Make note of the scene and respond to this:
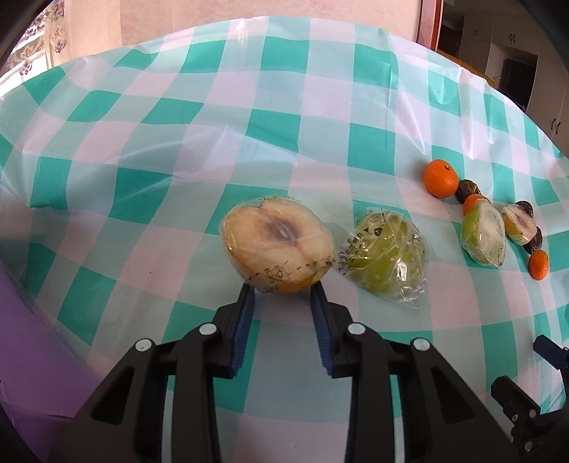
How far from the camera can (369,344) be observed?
6.6cm

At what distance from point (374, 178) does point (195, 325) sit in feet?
0.691

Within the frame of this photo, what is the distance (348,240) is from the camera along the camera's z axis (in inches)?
5.63

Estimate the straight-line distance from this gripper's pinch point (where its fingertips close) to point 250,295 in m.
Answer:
0.031

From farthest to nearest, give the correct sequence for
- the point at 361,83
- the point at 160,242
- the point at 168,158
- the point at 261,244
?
the point at 361,83, the point at 168,158, the point at 160,242, the point at 261,244

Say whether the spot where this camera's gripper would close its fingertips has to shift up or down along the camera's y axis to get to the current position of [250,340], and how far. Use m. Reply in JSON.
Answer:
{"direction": "down", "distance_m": 0.025}

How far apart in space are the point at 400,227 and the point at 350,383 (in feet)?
0.317

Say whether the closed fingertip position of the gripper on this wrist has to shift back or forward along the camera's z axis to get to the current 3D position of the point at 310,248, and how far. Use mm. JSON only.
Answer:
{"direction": "back", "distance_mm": 32}

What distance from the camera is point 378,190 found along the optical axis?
0.657 feet

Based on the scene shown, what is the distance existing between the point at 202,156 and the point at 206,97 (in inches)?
3.66

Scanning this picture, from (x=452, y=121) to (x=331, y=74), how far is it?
17.5 centimetres

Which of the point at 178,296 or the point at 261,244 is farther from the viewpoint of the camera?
the point at 178,296

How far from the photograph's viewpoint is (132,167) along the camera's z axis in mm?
161

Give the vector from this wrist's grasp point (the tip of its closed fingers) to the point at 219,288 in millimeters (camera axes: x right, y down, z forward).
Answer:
(-41, -1, 2)

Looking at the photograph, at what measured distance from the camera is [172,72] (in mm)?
208

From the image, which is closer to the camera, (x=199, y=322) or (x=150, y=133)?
(x=199, y=322)

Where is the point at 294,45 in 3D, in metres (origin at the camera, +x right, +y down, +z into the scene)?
(0.014, -0.235, 0.198)

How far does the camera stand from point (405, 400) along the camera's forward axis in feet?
0.165

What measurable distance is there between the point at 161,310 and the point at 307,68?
0.285 metres

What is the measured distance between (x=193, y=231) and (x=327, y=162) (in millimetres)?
153

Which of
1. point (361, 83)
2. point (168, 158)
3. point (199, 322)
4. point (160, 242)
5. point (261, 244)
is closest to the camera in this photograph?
point (261, 244)

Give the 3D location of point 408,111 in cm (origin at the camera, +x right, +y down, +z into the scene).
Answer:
(15.4, -15.2, 20.8)

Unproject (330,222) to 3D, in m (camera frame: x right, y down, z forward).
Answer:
(0.037, -0.010, 0.172)

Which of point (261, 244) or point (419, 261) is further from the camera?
point (419, 261)

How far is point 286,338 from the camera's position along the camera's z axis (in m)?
0.115

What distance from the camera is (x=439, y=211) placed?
7.40 inches

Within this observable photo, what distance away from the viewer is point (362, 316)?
123 millimetres
